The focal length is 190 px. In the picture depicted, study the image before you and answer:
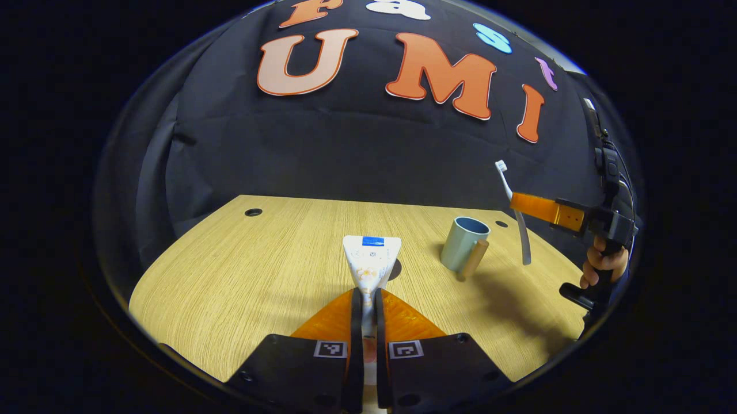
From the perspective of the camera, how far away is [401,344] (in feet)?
0.198

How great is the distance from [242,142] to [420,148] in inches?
24.11

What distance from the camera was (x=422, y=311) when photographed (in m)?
0.253

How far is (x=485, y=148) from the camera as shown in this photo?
1.832 feet

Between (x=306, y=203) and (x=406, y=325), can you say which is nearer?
(x=406, y=325)

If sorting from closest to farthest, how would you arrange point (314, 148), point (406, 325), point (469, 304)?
point (406, 325), point (469, 304), point (314, 148)

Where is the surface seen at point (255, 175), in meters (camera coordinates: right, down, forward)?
(-0.408, -0.152, 0.568)

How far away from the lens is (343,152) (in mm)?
553

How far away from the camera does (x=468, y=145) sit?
0.551 metres

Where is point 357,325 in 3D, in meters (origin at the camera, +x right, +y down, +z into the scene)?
(-0.006, 0.070, 0.082)

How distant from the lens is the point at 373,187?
2.101 feet

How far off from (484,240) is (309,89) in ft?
2.064

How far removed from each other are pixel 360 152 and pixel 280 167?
279 mm

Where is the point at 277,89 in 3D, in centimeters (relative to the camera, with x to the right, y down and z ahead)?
(-27.9, -42.4, 39.2)

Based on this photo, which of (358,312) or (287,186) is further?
(287,186)

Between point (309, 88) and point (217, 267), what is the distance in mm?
579

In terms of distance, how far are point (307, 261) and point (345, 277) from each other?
9.0cm

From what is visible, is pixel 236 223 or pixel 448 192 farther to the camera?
pixel 448 192

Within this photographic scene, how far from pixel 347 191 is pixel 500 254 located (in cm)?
55.0

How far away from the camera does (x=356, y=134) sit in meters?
0.520

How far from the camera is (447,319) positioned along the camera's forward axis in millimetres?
231

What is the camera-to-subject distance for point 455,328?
212 mm

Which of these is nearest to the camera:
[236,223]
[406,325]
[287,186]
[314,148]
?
[406,325]
